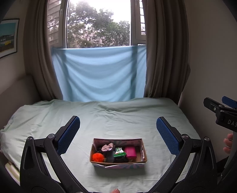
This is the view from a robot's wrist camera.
Operator: What depth does the camera see the orange pompom at (97, 157) at?
A. 34.4 in
B. 15.7 in
Robot: B
Operator: how far the pale green bed at (118, 119) from the light blue sheet at (99, 74)
A. 50.4 in
B. 22.9 in
Robot: B
Operator: distance from camera to the magenta block at (130, 152)?
A. 99.1 in
B. 56.3 in
C. 18.1 in
D. 31.9 in
Robot: C
Operator: Please determine whether the light blue sheet at (99, 74) is closer to the camera than the pink cloth bow at (107, 147).
A. Yes
B. No
Robot: B
